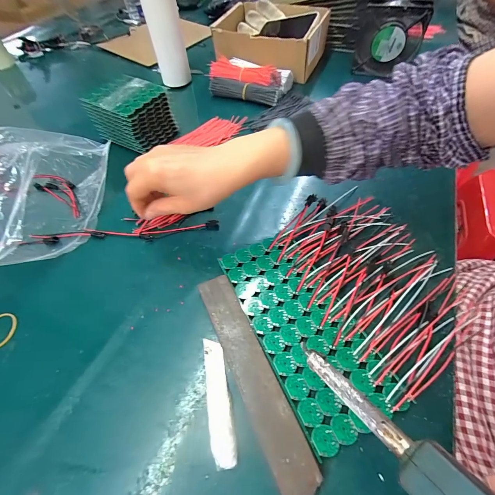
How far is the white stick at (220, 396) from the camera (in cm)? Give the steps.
Edges: (212, 340), (226, 469)
Physical size ≈ 11.9 cm
Size in the image = √((226 − 212)² + (469 − 340)²) = 130 px
Focal length ≈ 270 px
Depth = focal length × physical size ÷ size in the image = 270 × 11.9 ÷ 130 = 24.7 cm
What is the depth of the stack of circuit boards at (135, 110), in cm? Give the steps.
Edges: (95, 127), (166, 90)
Physical size ≈ 13.8 cm
Size in the image = √((166 − 95)² + (127 − 90)²) = 80 px
Depth = focal length × physical size ÷ size in the image = 270 × 13.8 ÷ 80 = 46.6 cm
